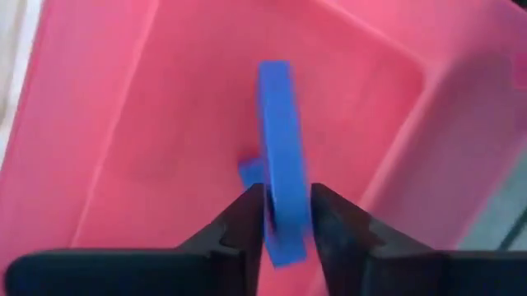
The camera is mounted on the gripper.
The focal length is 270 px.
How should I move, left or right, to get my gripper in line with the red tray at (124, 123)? Left
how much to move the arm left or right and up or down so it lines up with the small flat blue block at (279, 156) 0.005 metres left, 0.021 metres up
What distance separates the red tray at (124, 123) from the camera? 0.158 metres
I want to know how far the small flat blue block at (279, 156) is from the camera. 0.094 metres
